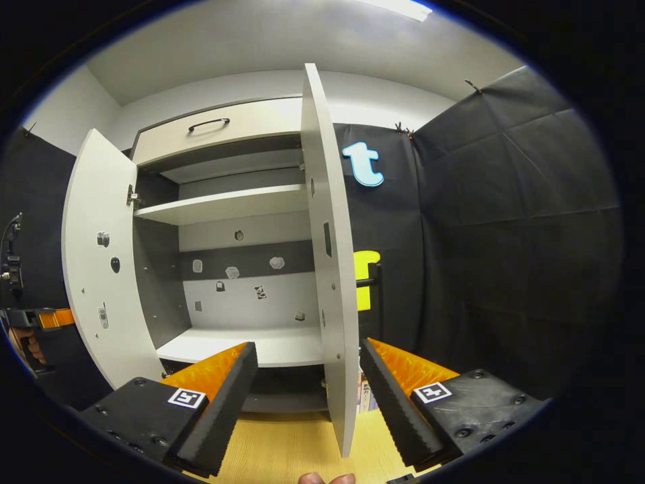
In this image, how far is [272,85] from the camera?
0.924 metres

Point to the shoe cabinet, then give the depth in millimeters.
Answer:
(235, 202), 366 millimeters

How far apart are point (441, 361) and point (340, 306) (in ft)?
2.852

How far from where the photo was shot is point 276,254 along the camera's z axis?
565 millimetres

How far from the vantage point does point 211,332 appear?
0.476 m

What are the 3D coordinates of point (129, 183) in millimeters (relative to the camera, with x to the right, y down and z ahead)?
(-364, -132, 273)

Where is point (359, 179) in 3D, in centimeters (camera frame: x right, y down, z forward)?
(14.5, -27.0, 78.1)

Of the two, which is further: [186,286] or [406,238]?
[406,238]

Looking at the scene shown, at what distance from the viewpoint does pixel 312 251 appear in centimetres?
58.3

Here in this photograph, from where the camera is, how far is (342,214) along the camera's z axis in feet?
0.480

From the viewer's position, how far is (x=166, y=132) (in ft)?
1.001

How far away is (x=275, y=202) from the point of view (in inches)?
15.96

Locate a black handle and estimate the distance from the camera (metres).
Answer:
[208, 124], 0.323 metres

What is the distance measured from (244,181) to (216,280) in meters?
0.315

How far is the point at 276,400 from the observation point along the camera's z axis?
36.6cm

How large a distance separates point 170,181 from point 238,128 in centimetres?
27.1

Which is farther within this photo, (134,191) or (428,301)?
(428,301)

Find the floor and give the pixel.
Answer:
[275,450]

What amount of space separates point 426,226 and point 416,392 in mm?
893

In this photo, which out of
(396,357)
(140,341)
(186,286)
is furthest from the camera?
(186,286)
